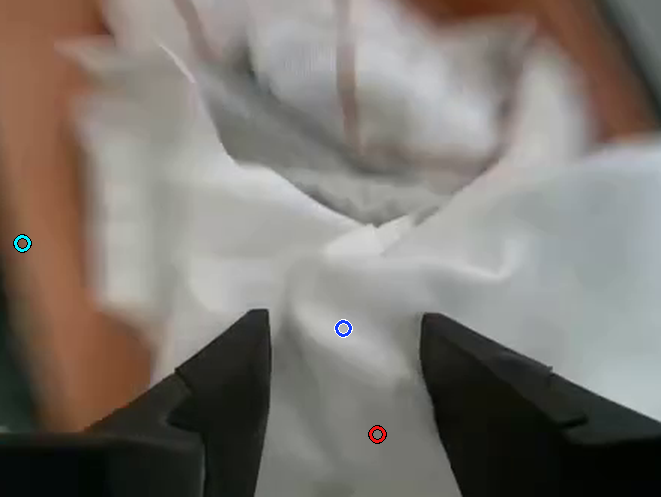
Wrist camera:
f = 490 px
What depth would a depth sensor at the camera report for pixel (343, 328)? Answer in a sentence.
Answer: Pixel (343, 328) sits 11 cm from the camera.
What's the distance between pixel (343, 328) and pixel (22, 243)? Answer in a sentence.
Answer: Pixel (22, 243) lies at a distance from pixel (343, 328) of about 9 cm.
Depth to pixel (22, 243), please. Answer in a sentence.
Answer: From the viewpoint of this photo, pixel (22, 243) is 13 cm away.
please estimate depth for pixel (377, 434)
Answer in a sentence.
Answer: In this image, the depth of pixel (377, 434) is roughly 11 cm.
